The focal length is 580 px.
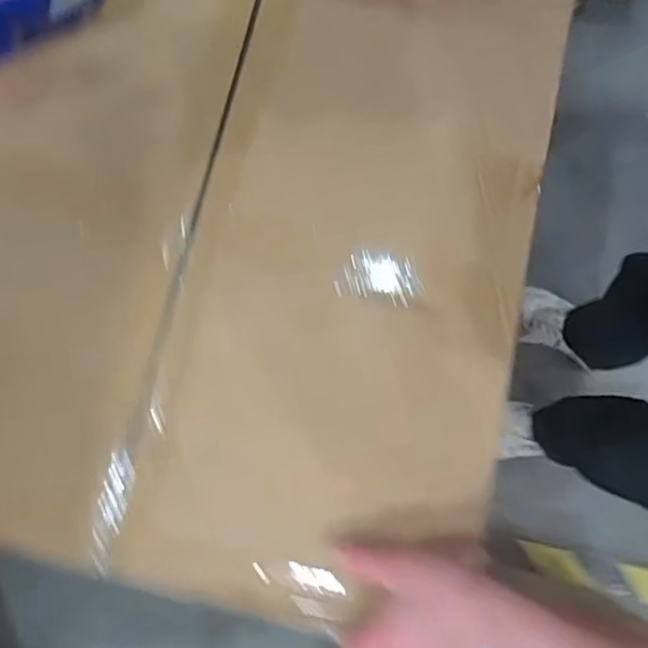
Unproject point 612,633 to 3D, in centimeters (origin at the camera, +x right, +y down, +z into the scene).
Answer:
(40.2, 43.2, 88.3)

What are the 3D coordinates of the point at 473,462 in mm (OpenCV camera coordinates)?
(109, 101, 449)

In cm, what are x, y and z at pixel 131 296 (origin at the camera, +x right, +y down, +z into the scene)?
(-18.6, -2.7, 55.0)

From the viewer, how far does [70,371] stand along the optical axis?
558mm

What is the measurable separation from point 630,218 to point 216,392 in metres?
0.958

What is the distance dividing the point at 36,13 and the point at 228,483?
389mm

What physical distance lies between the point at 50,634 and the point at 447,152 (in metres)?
0.922

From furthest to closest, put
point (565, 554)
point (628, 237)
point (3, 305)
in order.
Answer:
point (628, 237) > point (565, 554) > point (3, 305)

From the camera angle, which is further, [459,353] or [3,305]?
[3,305]

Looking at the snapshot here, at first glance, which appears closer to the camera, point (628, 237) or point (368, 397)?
point (368, 397)

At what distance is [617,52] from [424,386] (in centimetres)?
92.8

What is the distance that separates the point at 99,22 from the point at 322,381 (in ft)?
1.131

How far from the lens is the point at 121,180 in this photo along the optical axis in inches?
19.21

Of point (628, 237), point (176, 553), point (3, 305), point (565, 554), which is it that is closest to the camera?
point (176, 553)

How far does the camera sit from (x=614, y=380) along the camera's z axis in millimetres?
1075

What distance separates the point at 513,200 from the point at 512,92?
0.315 ft

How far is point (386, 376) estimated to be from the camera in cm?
46.3

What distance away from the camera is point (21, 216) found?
0.488 meters

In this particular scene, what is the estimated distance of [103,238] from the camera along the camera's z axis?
51.9cm

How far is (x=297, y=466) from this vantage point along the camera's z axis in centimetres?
44.7

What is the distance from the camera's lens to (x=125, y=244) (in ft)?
1.724

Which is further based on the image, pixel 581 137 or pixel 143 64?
pixel 581 137

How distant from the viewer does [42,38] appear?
44.4 cm
